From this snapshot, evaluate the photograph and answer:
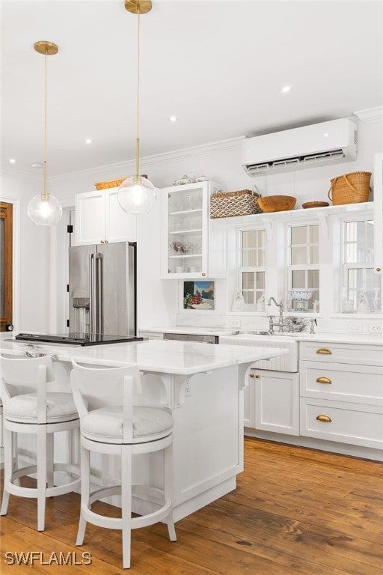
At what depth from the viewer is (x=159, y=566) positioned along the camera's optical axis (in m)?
2.24

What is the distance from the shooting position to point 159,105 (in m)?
4.12

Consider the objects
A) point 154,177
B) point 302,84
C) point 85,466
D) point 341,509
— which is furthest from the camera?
point 154,177

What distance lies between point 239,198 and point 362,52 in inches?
70.1

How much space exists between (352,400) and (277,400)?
2.07ft

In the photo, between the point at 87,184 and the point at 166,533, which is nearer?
the point at 166,533

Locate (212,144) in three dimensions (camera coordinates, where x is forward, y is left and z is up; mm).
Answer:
(5129, -210, 1462)

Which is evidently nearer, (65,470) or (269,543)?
(269,543)

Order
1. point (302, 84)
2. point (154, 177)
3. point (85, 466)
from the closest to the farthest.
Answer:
point (85, 466) < point (302, 84) < point (154, 177)

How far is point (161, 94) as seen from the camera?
3.89 m

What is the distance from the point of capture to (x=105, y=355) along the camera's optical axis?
2684mm

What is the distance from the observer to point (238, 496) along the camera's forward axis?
9.93 ft

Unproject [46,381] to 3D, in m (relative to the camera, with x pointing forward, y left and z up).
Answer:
(2.63, 0.76, -0.49)

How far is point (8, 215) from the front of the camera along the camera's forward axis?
6.18 m

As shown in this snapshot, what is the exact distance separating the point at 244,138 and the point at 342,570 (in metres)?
3.74

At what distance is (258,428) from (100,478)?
1786 mm

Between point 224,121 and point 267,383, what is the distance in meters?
2.33

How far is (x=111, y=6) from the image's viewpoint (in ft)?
8.87

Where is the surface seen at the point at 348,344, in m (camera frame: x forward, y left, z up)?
(3.87, -1.21, -0.44)

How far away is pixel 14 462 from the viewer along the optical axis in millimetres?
3074

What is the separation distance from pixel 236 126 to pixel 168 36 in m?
1.69

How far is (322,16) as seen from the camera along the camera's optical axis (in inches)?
110

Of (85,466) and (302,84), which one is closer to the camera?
(85,466)
